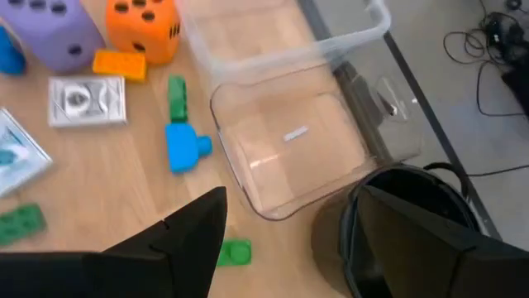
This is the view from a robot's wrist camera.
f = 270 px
gripper line-up move for the black round pot at pixel <428, 199>:
Right 188 mm, then down 113 mm.
gap fingertips the tub at pixel <281, 33>:
438 mm.
TCP advance needed to reach the black round pot at pixel <428, 199>:
187 mm.
